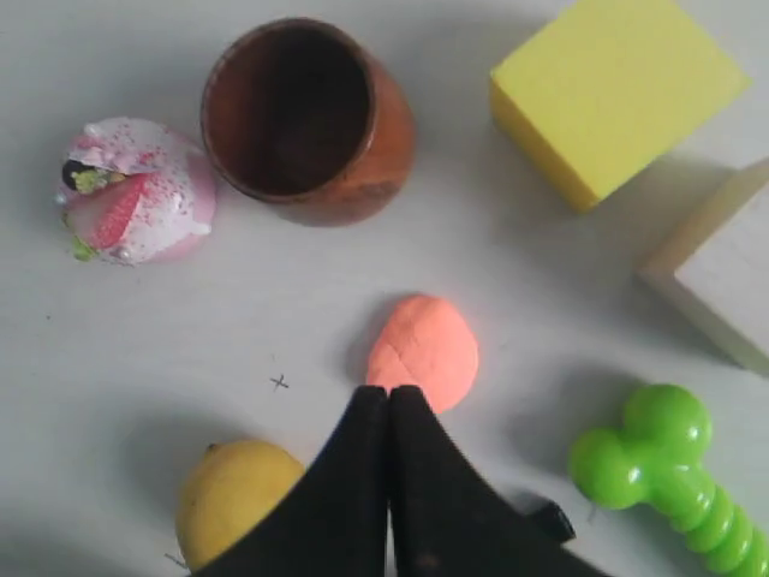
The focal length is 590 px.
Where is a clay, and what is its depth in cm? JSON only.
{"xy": [423, 351], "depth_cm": 26.1}
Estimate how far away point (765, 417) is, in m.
0.25
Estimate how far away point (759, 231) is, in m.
0.20
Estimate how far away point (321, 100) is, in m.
0.27
